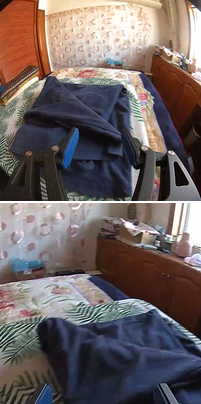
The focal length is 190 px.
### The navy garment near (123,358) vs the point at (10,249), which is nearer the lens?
The navy garment near (123,358).

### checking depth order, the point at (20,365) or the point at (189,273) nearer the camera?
The point at (20,365).

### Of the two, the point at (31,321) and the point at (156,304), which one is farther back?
The point at (156,304).

